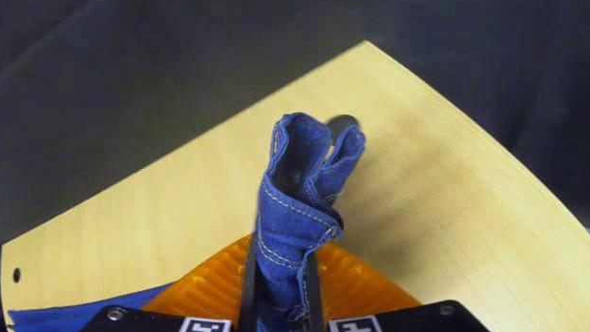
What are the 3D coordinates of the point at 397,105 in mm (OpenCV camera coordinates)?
(157, -99, 438)

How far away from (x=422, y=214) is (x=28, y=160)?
1.965ft

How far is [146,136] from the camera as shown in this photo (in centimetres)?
46.0

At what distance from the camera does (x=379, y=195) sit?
37.1cm

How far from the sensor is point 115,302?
1.287 feet

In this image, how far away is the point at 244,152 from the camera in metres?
0.489

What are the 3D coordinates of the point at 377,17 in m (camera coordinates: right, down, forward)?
(0.143, -0.271, 0.438)

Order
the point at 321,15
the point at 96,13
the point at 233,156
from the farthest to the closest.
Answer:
the point at 233,156, the point at 321,15, the point at 96,13

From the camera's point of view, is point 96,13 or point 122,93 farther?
point 122,93

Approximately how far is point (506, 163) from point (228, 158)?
413 millimetres

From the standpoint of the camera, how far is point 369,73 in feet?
1.609

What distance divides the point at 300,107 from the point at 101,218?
0.458 metres

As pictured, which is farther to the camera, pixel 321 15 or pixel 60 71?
pixel 321 15

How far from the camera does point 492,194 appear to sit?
31.3 cm

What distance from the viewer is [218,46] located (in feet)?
1.194

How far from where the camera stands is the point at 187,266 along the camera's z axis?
39.9 centimetres

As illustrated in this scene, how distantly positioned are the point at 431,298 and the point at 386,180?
0.580 feet

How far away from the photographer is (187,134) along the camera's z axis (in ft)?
1.630

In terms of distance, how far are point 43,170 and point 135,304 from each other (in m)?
0.305

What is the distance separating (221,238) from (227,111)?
23.4 centimetres

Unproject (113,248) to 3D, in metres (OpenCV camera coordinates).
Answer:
(-0.315, 0.185, 0.464)

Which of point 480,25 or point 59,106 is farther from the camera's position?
point 480,25

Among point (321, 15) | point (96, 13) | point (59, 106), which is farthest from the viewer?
point (321, 15)
